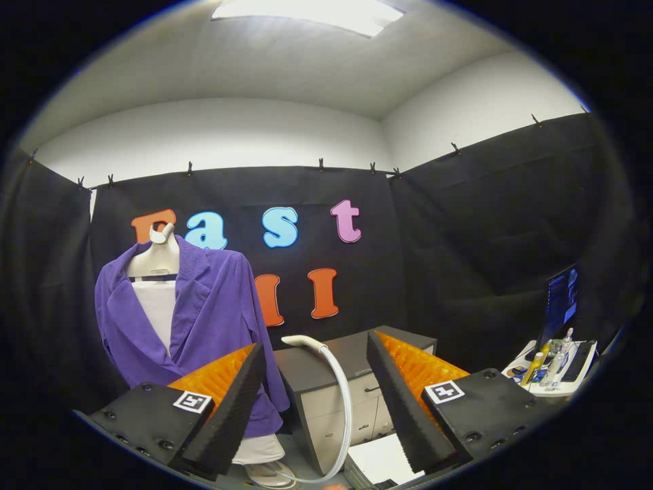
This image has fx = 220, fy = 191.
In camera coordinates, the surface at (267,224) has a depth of 123 cm.
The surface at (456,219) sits 124 cm from the camera.
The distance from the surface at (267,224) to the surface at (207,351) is 93 cm.
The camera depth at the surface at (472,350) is 104 cm.
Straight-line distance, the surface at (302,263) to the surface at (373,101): 276 cm.
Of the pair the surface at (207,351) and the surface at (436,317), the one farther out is the surface at (436,317).
